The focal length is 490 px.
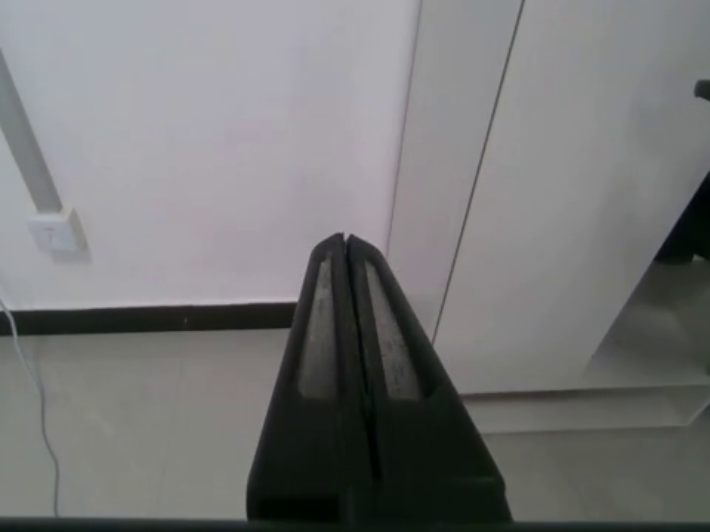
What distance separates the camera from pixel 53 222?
677mm

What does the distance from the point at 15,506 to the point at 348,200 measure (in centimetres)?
67.3

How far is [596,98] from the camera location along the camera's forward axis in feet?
1.423

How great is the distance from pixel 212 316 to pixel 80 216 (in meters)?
0.285

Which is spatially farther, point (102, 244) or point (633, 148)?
point (102, 244)

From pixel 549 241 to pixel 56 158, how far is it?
65.1 cm

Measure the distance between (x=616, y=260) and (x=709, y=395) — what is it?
39.7 centimetres

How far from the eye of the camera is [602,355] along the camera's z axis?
78.7 centimetres

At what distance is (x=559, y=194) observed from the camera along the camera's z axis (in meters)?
0.497

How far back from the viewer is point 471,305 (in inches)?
23.05

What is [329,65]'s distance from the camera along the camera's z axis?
63.1cm

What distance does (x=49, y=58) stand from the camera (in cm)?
56.4

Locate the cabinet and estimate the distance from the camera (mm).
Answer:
(574, 192), 498 mm

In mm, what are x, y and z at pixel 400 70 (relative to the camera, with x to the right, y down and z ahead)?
(58, -259, 647)

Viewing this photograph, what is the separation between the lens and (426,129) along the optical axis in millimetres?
584

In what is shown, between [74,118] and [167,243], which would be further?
[167,243]

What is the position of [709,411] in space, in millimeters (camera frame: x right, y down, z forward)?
(623, 259, 907)

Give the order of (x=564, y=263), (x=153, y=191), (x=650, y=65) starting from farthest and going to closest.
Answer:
1. (x=153, y=191)
2. (x=564, y=263)
3. (x=650, y=65)
